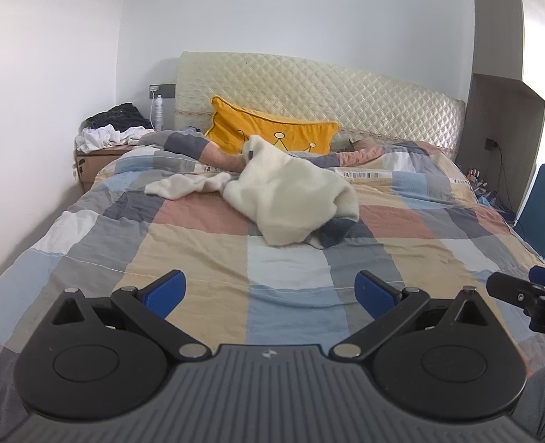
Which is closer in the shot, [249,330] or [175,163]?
[249,330]

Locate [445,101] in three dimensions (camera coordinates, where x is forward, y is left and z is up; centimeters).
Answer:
(126.8, -109.8, 74.6)

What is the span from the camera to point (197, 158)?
3.219 feet

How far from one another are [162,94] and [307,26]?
3.174 ft

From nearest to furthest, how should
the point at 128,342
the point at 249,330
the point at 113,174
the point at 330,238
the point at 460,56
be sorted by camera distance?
the point at 128,342
the point at 249,330
the point at 330,238
the point at 113,174
the point at 460,56

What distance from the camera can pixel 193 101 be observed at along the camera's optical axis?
4.390 ft

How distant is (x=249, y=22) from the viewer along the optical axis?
3.966 ft

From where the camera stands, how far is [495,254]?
646 mm

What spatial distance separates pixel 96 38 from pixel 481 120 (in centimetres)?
255.8

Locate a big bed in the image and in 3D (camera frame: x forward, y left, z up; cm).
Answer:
[208, 272], at (51.6, 12.8, -10.4)

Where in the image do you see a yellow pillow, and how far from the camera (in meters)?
[271, 131], 1.255 meters

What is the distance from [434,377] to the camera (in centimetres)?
4.5

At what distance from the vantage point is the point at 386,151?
1123 millimetres

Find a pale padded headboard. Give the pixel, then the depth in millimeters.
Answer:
(341, 93), 1291 millimeters

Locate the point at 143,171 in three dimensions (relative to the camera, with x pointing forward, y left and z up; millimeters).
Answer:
(918, 498, 188)

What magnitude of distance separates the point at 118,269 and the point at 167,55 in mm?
1432

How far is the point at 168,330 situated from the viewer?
0.07 m

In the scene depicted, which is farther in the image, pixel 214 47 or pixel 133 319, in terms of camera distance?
pixel 214 47

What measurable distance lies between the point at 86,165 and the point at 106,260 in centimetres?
101.8

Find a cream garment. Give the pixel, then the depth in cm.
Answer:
(289, 198), 70.2 cm

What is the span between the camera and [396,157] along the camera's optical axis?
110.7 centimetres
